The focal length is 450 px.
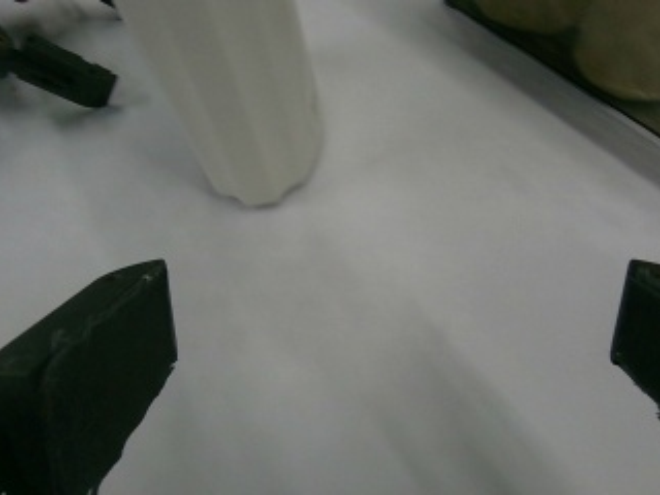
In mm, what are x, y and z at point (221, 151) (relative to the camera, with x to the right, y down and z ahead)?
(-41, -36, 171)

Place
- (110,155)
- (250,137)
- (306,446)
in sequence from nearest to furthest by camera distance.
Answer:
(306,446), (250,137), (110,155)

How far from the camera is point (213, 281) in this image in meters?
0.18

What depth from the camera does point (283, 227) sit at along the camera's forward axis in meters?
0.19

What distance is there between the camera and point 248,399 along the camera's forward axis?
0.15m

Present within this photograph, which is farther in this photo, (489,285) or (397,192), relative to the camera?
(397,192)

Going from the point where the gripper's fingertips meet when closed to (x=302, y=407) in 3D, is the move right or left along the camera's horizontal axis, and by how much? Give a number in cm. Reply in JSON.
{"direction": "left", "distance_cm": 2.4}

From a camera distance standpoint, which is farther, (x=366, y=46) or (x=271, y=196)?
(x=366, y=46)

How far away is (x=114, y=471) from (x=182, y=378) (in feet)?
0.11

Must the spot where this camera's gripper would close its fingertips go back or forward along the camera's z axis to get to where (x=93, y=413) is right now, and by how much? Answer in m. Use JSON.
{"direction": "back", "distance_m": 0.046}

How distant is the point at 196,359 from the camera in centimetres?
16.4

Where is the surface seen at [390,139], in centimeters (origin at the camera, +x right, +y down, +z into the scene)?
(2.8, -5.0, 20.6)

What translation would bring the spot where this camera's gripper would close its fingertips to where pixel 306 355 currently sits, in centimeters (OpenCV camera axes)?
(-2.3, 3.2, 4.7)

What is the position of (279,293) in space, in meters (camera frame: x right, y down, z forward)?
(-0.019, 0.018, 0.173)

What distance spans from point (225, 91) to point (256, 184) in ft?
0.15

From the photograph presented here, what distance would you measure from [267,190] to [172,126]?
7.8 centimetres

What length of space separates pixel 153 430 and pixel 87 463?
9.7 cm

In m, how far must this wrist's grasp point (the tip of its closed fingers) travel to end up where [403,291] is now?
0.06

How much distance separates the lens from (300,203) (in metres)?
0.19

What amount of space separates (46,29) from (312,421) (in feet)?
0.99

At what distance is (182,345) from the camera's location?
168 millimetres

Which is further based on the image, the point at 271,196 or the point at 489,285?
the point at 271,196

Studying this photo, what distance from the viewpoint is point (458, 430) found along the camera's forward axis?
0.456ft

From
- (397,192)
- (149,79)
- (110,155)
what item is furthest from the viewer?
(149,79)

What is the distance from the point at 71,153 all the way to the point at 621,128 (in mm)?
261

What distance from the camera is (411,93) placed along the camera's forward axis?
0.719 ft

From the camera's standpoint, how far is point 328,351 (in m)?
0.16
